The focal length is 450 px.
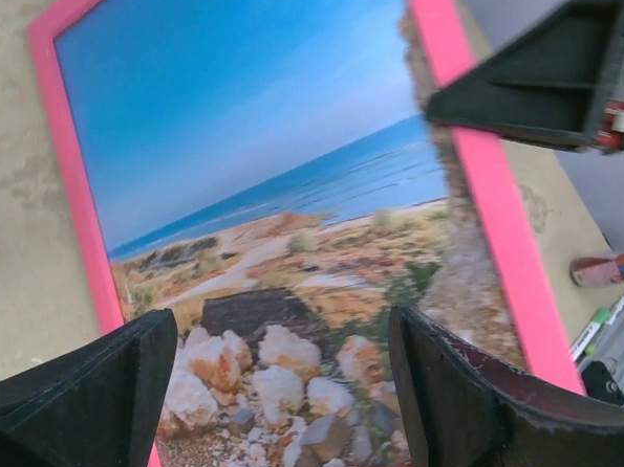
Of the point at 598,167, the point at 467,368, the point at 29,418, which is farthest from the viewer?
the point at 598,167

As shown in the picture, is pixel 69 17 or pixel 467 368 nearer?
pixel 467 368

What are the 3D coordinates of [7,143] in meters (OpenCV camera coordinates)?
(-0.262, -0.077, 0.383)

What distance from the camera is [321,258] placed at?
27.9 cm

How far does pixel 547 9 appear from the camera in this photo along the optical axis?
0.609 meters

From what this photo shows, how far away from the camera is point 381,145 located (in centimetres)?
26.2

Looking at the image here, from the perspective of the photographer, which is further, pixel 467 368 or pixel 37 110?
pixel 37 110

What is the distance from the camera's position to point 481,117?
0.741ft

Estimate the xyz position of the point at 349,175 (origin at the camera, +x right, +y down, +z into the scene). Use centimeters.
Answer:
(2.2, -3.5, 27.1)

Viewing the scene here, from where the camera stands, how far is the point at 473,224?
9.32 inches

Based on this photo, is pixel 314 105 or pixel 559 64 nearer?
pixel 559 64

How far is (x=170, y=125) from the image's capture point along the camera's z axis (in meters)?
0.336

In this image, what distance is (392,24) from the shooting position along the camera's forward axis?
259 millimetres

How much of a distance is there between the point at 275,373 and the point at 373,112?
0.575ft

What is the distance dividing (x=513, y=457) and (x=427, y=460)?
0.052 metres

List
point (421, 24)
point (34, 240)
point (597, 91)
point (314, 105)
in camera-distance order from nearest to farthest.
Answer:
point (597, 91), point (421, 24), point (314, 105), point (34, 240)

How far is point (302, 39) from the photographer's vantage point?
285 mm

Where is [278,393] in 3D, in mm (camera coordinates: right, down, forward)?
(-22, 104, 292)

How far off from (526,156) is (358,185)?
1.562 ft

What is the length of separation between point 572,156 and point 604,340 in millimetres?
274

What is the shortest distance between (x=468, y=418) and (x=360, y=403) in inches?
7.47

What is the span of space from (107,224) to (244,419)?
0.193 metres

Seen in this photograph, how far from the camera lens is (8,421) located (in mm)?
64
